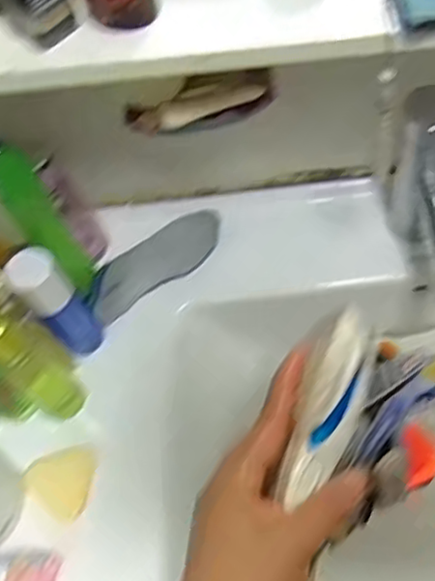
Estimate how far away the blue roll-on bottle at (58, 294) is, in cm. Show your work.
Opposite edges: (17, 252), (90, 354)
Actual size ≈ 11.2 cm
Apparent size = √((90 − 17)² + (354 − 252)²) = 125 px
Focal length ≈ 650 px
Depth = focal length × actual size ÷ apparent size = 650 × 11.2 ÷ 125 = 58.2 cm
